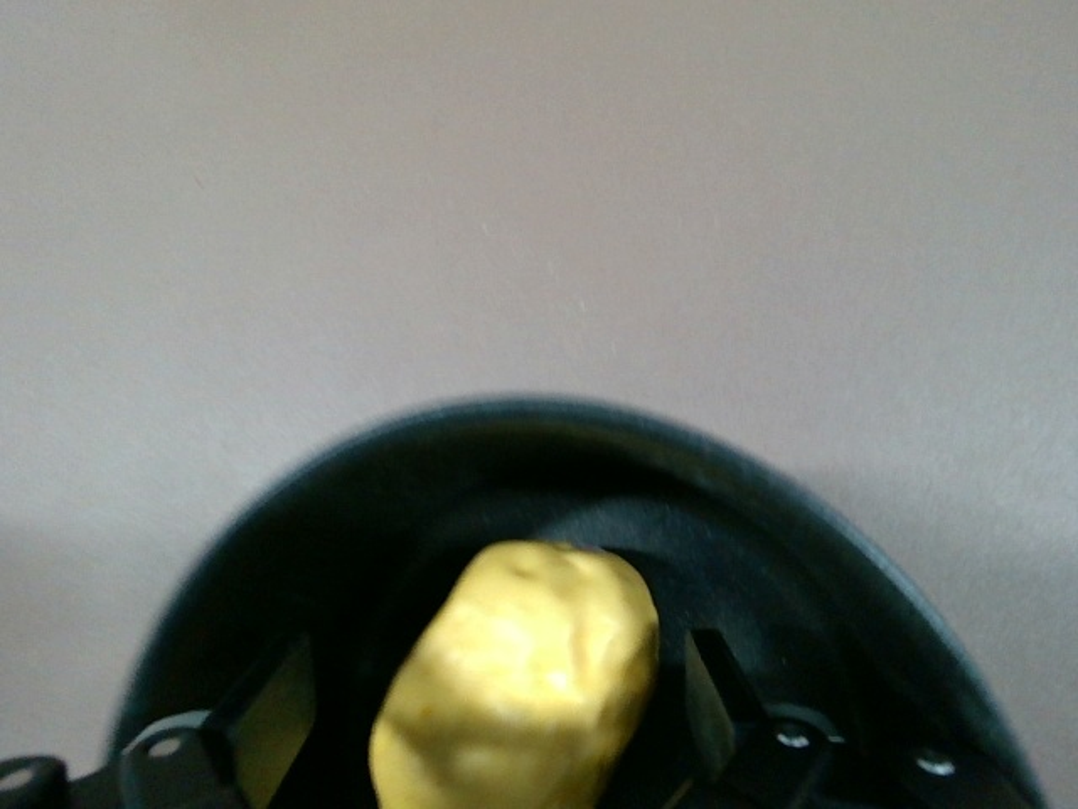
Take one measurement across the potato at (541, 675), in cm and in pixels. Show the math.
Actual span ~ 6.4 cm
Endpoints: (396, 675), (656, 675)
Span in pixels = 656 - 396 = 260 px
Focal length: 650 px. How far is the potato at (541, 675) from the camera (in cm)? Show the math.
Depth = focal length * actual span / span in pixels = 650 * 6.4 / 260 = 16.0 cm
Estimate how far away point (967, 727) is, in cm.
10.4
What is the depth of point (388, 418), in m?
0.229
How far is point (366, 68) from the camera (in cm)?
26.1
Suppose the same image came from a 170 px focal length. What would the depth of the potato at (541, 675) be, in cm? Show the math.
Depth = focal length * actual span / span in pixels = 170 * 6.4 / 260 = 4.2 cm
